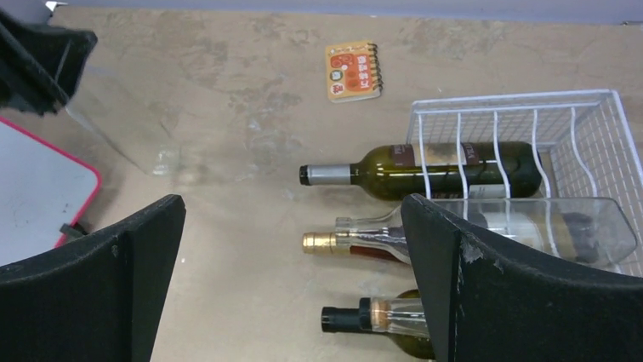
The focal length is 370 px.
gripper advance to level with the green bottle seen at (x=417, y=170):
19.2cm.
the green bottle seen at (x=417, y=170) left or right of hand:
Right.
